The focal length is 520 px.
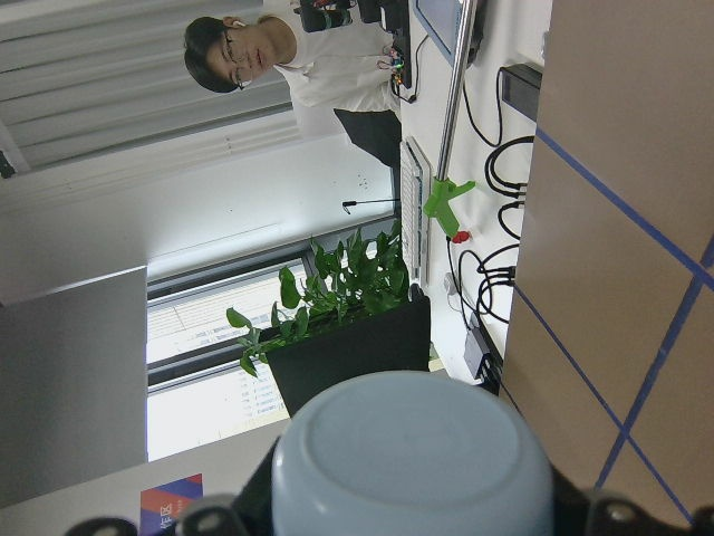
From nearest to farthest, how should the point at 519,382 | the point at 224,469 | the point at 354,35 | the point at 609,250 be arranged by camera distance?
1. the point at 609,250
2. the point at 519,382
3. the point at 354,35
4. the point at 224,469

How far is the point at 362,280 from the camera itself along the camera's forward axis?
3011 millimetres

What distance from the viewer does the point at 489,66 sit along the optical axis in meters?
0.777

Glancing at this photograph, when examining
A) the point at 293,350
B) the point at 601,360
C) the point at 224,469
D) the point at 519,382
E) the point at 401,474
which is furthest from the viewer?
the point at 224,469

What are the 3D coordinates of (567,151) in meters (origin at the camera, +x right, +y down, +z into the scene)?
(0.207, -0.116, 0.516)

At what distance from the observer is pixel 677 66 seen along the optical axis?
0.361 m

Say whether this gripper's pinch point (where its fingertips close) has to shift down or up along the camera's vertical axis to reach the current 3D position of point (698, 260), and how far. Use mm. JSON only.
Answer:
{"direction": "up", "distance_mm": 63}

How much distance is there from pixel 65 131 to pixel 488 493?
12.132 ft

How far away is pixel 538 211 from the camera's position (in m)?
0.606

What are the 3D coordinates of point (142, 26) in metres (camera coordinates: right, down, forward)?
(-1.231, -1.371, 2.933)

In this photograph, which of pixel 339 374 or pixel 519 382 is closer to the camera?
pixel 519 382

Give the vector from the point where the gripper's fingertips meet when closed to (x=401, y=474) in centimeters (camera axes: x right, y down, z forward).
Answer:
(-0.3, -1.5, -5.3)

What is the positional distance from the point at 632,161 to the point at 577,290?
0.588 feet

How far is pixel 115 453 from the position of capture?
2.710 meters

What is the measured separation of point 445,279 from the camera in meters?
1.239

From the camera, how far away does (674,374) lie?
455 mm

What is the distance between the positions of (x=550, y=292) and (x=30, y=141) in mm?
3489

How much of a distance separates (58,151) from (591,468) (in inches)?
139.16

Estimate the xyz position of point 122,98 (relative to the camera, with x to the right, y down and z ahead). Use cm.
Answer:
(-144.5, -103.1, 315.7)

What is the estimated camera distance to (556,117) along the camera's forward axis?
1.701 feet

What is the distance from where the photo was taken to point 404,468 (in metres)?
0.108

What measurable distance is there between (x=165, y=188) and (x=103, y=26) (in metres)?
1.035

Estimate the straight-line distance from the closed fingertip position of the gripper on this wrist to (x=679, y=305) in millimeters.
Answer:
367

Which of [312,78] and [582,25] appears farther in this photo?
[312,78]

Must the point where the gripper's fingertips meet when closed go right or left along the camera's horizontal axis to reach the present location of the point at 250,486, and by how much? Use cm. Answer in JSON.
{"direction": "left", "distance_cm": 3.7}

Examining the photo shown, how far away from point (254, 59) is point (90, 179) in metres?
2.426

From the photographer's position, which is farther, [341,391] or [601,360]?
[601,360]
